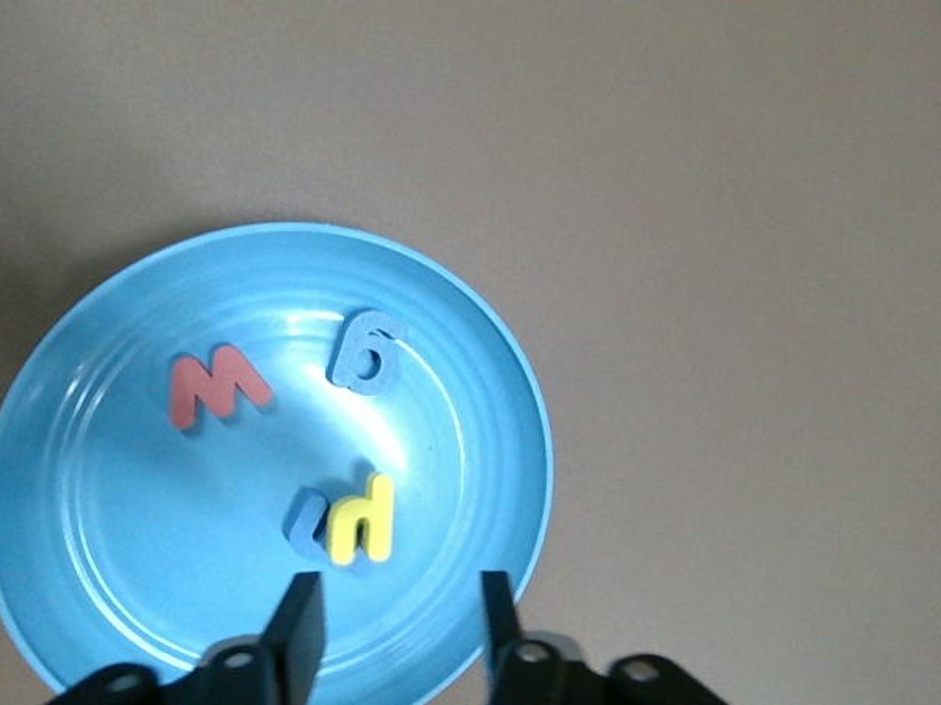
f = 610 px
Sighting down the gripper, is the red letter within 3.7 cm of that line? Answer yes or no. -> No
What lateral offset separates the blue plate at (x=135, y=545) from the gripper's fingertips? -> Left: 9.8 cm
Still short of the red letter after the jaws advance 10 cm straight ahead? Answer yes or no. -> No
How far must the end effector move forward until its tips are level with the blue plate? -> 5.2 cm
